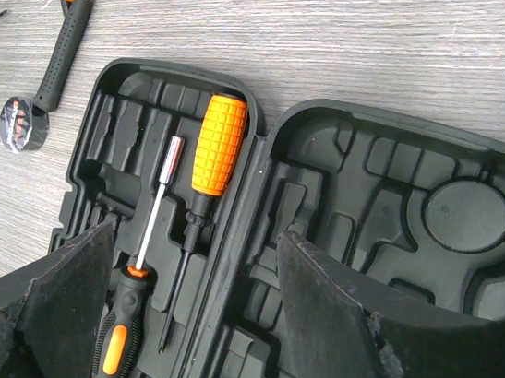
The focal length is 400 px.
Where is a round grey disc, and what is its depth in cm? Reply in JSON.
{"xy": [467, 207], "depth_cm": 19.2}
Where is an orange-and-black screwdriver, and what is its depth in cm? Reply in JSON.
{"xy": [220, 143], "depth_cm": 24.8}
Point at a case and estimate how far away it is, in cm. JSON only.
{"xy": [431, 205], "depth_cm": 20.0}
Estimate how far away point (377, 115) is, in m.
0.202
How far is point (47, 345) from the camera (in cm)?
8.6
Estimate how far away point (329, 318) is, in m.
0.087
